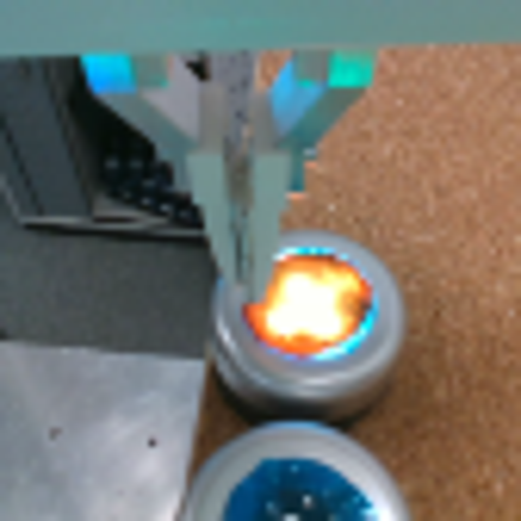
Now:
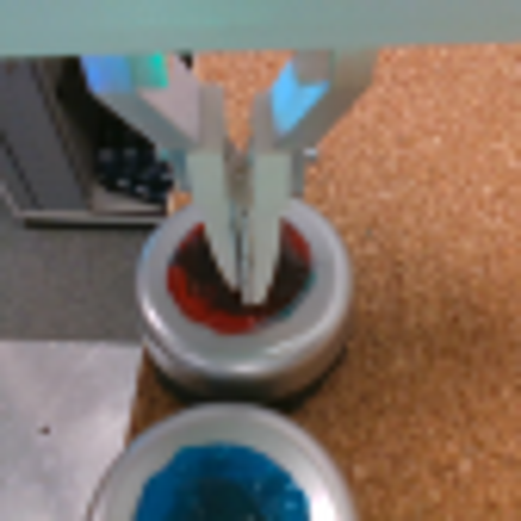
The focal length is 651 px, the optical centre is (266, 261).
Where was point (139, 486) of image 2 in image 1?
[226, 493]
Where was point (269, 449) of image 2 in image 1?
[335, 462]
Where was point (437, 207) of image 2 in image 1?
[472, 251]
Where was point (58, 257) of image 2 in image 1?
[58, 262]
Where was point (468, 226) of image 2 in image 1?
[500, 270]
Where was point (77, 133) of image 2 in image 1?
[85, 141]
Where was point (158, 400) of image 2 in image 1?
[220, 414]
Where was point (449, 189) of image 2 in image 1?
[484, 234]
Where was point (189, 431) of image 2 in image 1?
[266, 444]
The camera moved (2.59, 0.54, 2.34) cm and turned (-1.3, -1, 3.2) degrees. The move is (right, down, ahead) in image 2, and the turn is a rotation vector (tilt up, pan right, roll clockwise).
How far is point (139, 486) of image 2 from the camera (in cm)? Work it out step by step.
In image 1: (226, 493)
Lens distortion: small
With the camera's turn undone = (226, 493) rotated by (1.3, 1, -3.2) degrees = (250, 478)
Parallax in x = 250 − 139 = 111 px
Pixels from centre = 250 − 266 = -16 px
Depth = (focal length × move right − pixels from centre × move ahead) / parallax = (651 × 2.59 − (-16) × 2.34) / 111 = (1686.09 − (-37.44)) / 111 = 1723.53 / 111 = 15.5 cm
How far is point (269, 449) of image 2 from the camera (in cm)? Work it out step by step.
In image 1: (335, 462)
Lens distortion: small
With the camera's turn undone = (335, 462) rotated by (1.3, 1, -3.2) degrees = (357, 442)
Parallax in x = 357 − 269 = 88 px
Pixels from centre = 357 − 266 = 91 px
Depth = (focal length × move right − pixels from centre × move ahead) / parallax = (651 × 2.59 − 91 × 2.34) / 88 = (1686.09 − 212.94) / 88 = 1473.15 / 88 = 16.7 cm
